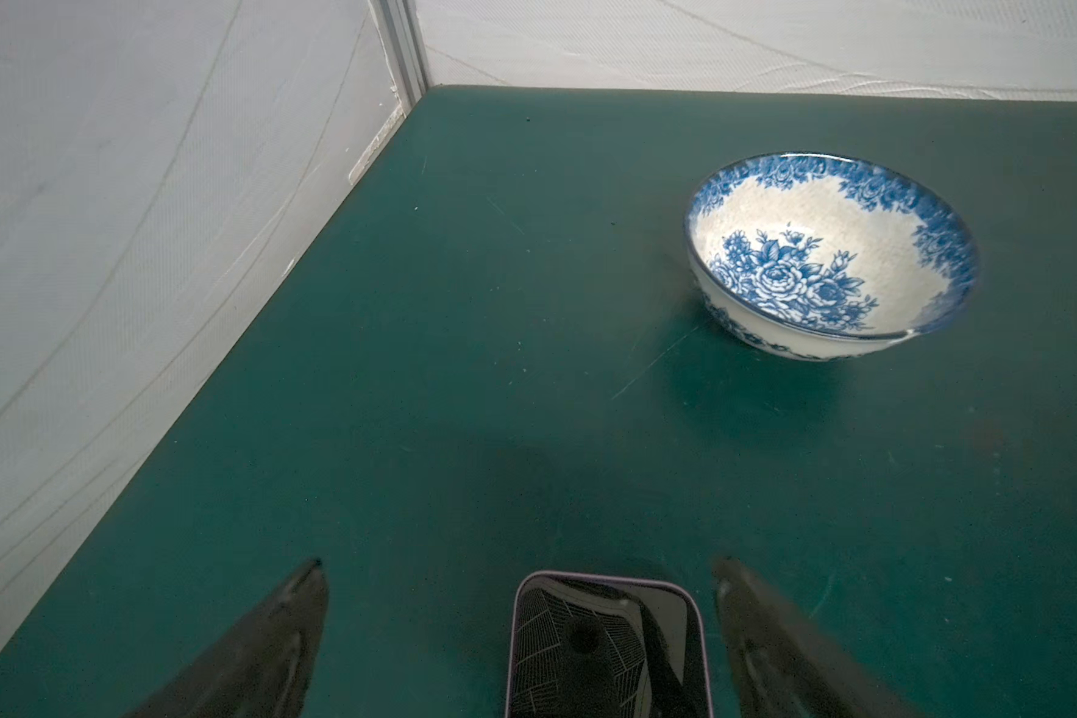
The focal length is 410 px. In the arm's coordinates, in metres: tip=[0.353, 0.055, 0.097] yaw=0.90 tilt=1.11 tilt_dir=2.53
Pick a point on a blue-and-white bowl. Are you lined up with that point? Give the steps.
Blue-and-white bowl: pixel (828, 253)
Going straight down, the gripper lands at: (537, 624)
Offset right in the picture: about 0.171 m
Offset up in the picture: about 0.163 m
Picture right, in the arm's axes = (cos(yaw), sin(yaw)) = (cos(0.90), sin(0.90)) = (0.622, 0.783)
Picture up, in the arm's axes = (-sin(yaw), cos(yaw)) = (-0.783, 0.622)
Move = offset right * picture right + offset up * picture up = 0.171 * (0.622, 0.783) + 0.163 * (-0.783, 0.622) = (-0.021, 0.235) m
New position = tip + move = (0.353, 0.055) + (-0.021, 0.235) = (0.332, 0.290) m
Length of the move = sqrt((-0.021)^2 + 0.235^2) = 0.236 m
Lined up (within 0.02 m)? 0.236 >= 0.02, so no
